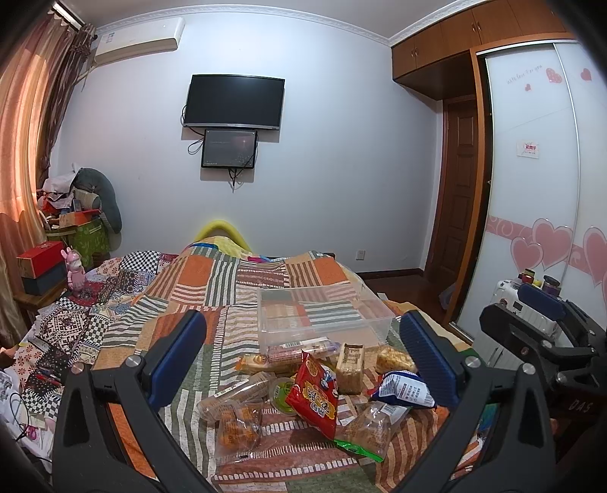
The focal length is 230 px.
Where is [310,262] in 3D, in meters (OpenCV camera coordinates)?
(0.028, 0.071, 0.991)

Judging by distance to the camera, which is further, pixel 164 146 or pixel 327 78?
pixel 327 78

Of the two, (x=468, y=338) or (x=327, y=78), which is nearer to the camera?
(x=468, y=338)

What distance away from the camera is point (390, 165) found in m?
1.97

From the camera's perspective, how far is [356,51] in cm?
154.3

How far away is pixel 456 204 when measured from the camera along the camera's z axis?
6.206 ft

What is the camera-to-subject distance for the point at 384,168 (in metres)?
1.96

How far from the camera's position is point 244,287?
77.5 centimetres

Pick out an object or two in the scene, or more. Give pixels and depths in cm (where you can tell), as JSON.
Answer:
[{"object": "tan cracker pack", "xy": [349, 367], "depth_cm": 30.1}, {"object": "sliding wardrobe", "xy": [538, 170]}, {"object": "bed", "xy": [213, 280], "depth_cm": 78.3}, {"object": "pink toy", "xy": [75, 271]}, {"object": "TV", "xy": [234, 102], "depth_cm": 139.3}, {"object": "red packet", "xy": [314, 390], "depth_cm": 24.6}]

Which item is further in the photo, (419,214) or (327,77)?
(419,214)

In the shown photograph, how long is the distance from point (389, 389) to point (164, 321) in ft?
1.70

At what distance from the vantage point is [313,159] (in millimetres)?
1761

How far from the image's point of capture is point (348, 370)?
0.970 ft

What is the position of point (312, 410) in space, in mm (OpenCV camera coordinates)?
(10, 183, 214)

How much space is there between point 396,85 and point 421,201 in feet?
4.05

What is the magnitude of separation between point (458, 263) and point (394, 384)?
209.1 centimetres

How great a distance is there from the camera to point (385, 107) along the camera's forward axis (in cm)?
179.2

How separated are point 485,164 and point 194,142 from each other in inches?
76.85
